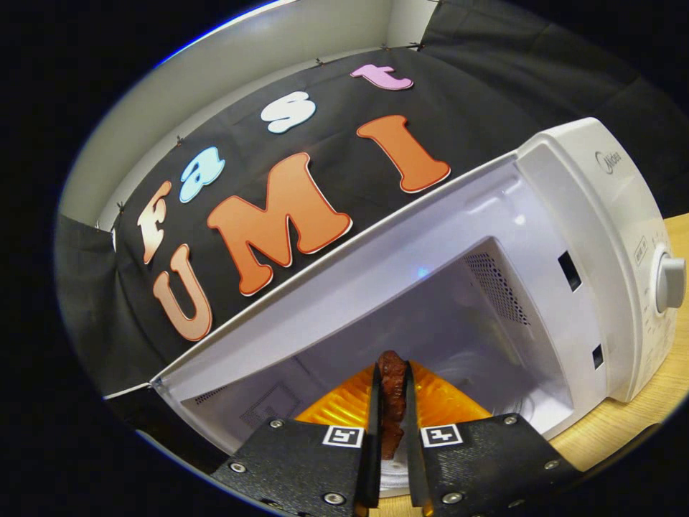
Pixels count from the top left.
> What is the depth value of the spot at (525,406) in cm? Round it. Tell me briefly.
Approximately 11 cm.
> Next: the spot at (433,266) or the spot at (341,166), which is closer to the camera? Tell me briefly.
It looks like the spot at (433,266) is nearer.
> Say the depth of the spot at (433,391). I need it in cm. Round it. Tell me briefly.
Roughly 9 cm.
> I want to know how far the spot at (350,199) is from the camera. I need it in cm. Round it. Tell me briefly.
Estimated at 54 cm.
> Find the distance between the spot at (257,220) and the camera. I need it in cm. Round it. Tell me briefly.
About 58 cm.
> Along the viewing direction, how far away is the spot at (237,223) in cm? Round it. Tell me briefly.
Its depth is about 59 cm.
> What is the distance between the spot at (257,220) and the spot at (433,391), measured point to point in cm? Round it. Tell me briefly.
That's roughly 59 cm.
